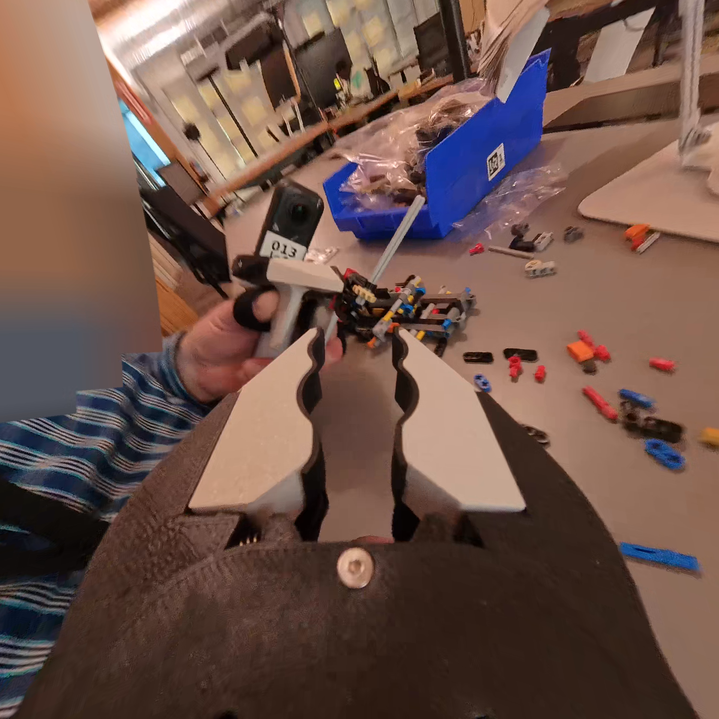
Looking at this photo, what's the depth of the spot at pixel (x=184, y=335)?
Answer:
around 294 millimeters
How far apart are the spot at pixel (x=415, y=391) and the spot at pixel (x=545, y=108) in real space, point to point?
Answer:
around 739 millimeters
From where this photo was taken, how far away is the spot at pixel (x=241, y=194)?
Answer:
around 1949 millimeters
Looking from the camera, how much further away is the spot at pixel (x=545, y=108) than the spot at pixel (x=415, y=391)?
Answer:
around 463 millimeters
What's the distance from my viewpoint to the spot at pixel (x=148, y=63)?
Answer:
around 4359 millimeters
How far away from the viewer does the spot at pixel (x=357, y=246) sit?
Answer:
around 511 millimeters
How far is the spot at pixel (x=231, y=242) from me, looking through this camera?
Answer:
around 1053 millimeters
